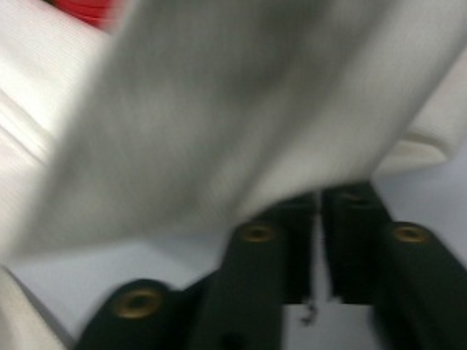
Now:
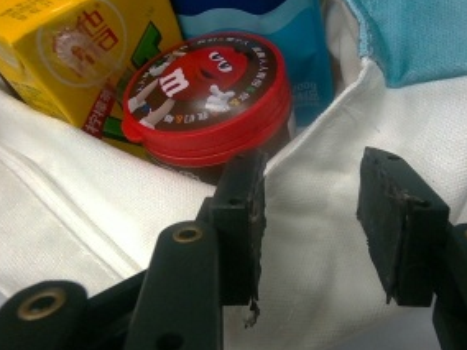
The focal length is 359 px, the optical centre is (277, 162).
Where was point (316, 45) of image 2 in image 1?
out of view
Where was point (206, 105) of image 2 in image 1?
out of view
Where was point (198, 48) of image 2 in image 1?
out of view
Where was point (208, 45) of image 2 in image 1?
out of view
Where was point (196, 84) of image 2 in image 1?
out of view
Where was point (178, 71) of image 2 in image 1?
out of view
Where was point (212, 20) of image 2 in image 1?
out of view
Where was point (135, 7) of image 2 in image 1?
out of view
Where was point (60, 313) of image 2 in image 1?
on the gripper
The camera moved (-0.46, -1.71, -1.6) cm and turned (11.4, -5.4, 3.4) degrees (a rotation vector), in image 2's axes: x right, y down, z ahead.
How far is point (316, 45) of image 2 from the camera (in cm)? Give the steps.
In image 1: out of view, so can't triangulate
Depth by eye ≈ 16.7 cm
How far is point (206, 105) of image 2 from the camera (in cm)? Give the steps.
In image 1: out of view, so can't triangulate
Depth by eye ≈ 12.4 cm
